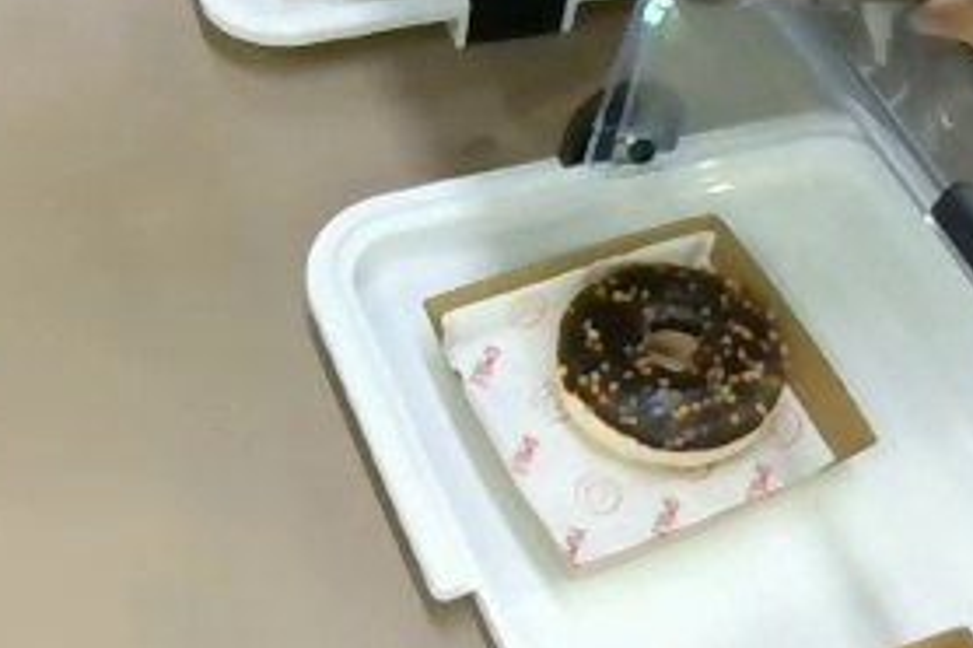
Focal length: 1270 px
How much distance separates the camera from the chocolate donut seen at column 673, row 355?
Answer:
50.7 centimeters
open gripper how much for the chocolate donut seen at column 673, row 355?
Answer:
9.0 centimeters
